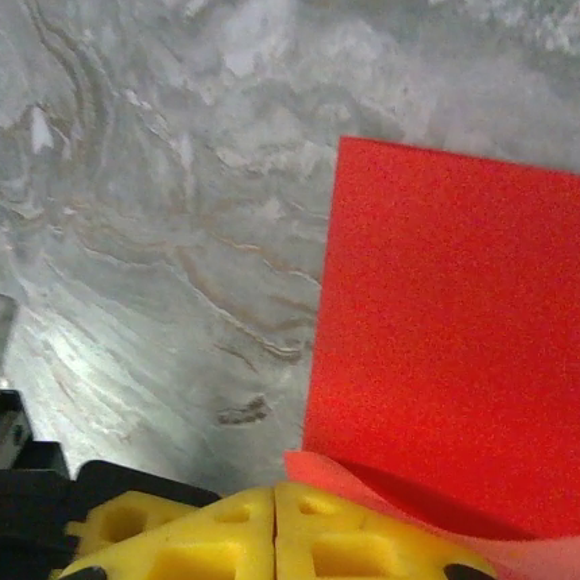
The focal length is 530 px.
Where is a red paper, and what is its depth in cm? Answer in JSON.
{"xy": [506, 387], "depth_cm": 8.3}
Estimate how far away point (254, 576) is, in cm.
6.2
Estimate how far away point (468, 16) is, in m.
0.08
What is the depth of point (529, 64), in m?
0.07
